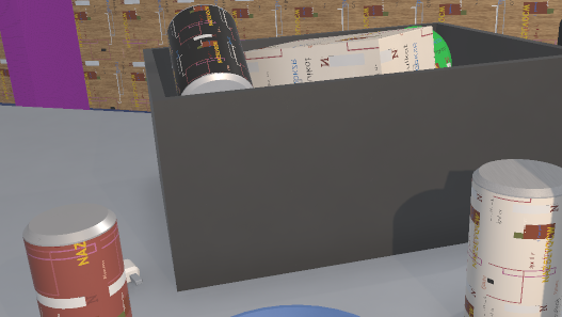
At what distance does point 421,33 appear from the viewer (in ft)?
1.921

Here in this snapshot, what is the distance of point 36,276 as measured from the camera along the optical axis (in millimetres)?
339

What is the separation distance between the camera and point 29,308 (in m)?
0.506

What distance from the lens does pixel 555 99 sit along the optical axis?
55.2 cm

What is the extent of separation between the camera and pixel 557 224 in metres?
0.391

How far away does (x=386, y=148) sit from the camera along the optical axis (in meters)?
0.527

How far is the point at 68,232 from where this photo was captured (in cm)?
33.2

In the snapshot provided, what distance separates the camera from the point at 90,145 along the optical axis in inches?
37.57

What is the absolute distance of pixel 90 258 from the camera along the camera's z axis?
1.099 feet
